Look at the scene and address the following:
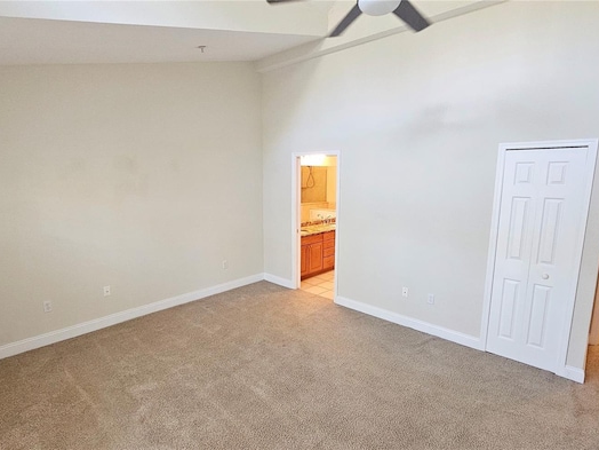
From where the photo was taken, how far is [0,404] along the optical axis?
271cm

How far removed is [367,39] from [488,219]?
2.38 m

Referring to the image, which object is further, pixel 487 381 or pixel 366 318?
pixel 366 318

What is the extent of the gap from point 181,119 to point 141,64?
2.35 ft

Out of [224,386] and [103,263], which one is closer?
[224,386]

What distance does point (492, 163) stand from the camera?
303cm

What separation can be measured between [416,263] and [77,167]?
383 centimetres

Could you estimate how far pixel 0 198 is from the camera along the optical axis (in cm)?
324

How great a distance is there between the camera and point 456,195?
129 inches

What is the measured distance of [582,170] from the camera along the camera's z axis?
258 cm

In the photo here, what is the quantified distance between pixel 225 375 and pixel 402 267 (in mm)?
2212

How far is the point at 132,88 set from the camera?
3.91m

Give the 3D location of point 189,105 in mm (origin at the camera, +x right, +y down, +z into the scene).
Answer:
(-1425, -1551, 4390)

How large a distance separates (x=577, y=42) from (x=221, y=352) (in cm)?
418

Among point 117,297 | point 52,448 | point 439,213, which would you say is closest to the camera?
point 52,448

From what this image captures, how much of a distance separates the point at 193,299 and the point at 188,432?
8.31 ft

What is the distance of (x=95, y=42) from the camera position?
9.55 feet

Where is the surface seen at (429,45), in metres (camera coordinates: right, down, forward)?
(1.34, -1.84, 3.29)

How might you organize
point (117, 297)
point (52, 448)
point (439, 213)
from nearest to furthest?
point (52, 448) → point (439, 213) → point (117, 297)

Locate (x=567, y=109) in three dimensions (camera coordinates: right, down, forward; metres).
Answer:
(2.23, -0.96, 2.60)

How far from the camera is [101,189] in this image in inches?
150

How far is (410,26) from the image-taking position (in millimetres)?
2094

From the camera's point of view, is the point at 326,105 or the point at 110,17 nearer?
the point at 110,17
